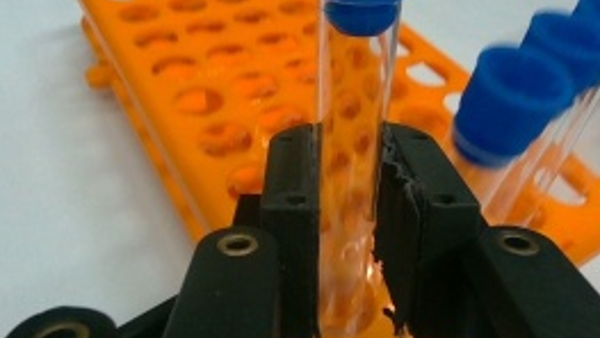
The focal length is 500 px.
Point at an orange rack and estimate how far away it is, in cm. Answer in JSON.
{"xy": [201, 7], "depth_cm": 23.2}
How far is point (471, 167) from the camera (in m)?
0.081
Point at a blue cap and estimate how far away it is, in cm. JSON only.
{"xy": [516, 92], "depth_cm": 8.7}
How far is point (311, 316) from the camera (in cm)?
8.4
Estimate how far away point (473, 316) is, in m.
0.074
